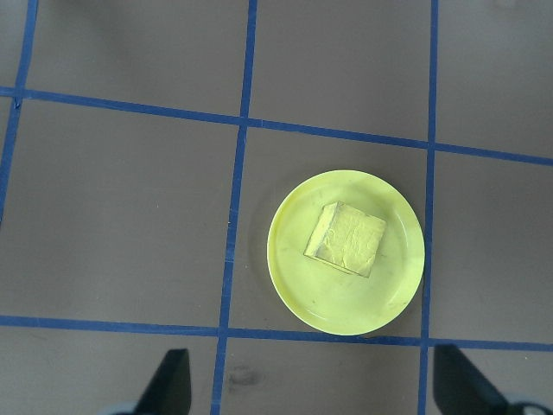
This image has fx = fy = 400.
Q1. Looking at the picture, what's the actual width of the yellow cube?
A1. 6.9 centimetres

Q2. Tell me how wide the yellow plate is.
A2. 18.3 centimetres

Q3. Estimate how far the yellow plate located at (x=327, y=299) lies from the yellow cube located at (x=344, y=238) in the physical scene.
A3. 8.9 centimetres

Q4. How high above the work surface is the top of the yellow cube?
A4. 6.1 centimetres

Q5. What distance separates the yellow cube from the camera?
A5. 40.3 centimetres

